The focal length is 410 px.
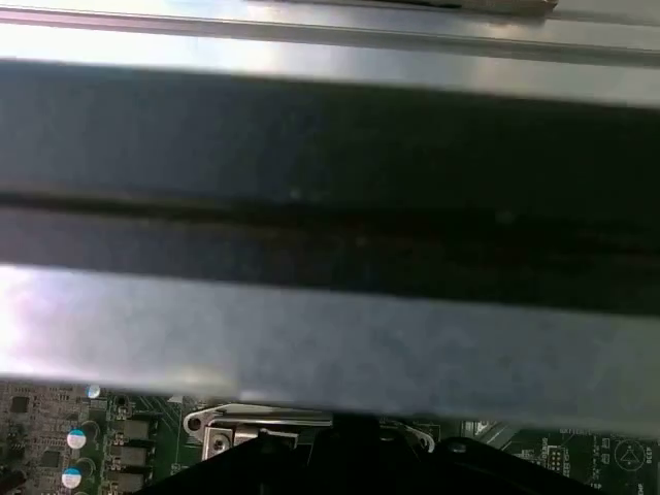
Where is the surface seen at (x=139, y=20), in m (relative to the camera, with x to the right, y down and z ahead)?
(-0.098, -0.121, 0.210)

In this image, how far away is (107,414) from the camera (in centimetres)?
17.2

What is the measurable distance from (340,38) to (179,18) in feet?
0.276

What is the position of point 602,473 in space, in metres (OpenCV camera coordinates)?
(0.114, 0.091, 0.167)

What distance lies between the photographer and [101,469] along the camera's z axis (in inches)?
6.68

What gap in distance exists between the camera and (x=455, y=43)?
0.682 ft

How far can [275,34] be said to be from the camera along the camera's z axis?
0.211m

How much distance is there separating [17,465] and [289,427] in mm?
117

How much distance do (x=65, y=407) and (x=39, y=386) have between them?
0.015 metres

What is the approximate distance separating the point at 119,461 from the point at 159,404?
0.028 m

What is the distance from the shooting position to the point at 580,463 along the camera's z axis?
168 mm

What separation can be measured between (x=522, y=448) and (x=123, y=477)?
165mm

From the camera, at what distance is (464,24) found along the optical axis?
20.8 centimetres

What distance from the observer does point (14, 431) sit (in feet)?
0.564

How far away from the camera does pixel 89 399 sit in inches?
6.78

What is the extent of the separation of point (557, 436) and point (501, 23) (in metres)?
0.200

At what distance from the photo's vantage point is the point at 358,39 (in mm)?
209

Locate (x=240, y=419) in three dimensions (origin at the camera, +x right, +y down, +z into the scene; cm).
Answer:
(-3.6, 6.9, 16.8)
